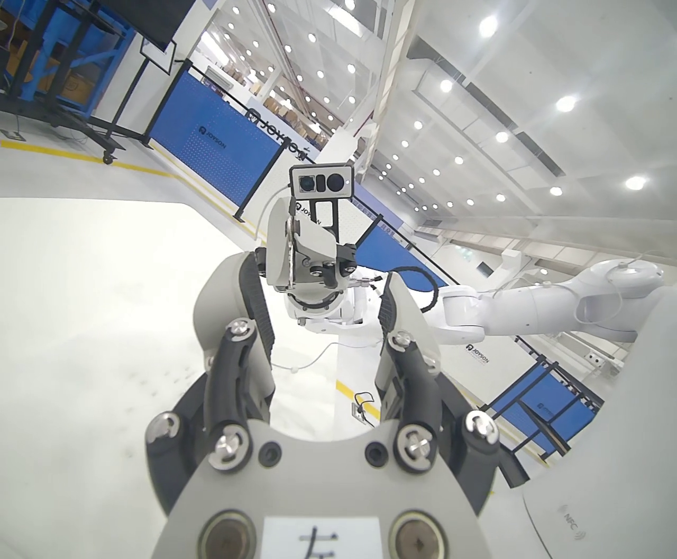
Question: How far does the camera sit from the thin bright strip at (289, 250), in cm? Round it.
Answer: It's about 16 cm away.

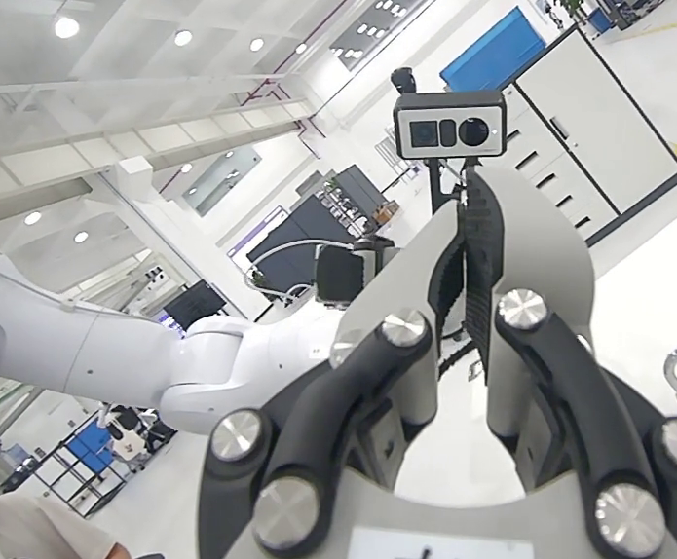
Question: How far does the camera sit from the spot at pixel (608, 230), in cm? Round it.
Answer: It's about 216 cm away.

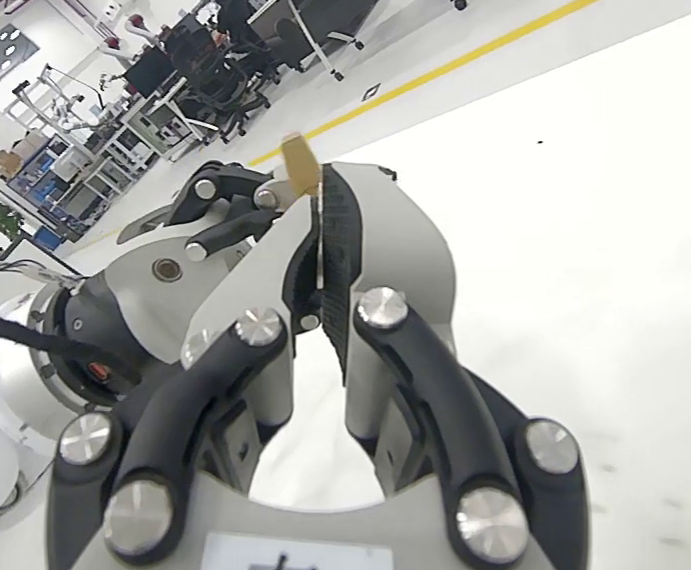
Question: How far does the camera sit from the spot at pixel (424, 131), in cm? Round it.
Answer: It's about 50 cm away.

